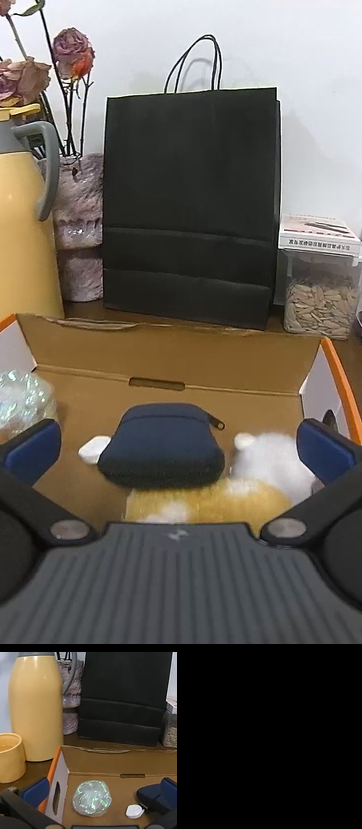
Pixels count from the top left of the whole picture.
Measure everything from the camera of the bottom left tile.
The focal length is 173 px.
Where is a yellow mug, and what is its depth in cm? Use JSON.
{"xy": [1, 758], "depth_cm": 28.7}
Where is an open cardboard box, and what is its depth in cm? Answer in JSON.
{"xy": [129, 760], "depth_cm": 36.6}
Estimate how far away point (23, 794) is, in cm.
10.0
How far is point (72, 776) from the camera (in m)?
0.36
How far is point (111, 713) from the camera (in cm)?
51.4
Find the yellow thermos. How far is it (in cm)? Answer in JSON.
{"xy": [35, 700], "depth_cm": 34.5}
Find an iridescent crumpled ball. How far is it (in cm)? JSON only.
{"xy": [92, 798], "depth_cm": 24.7}
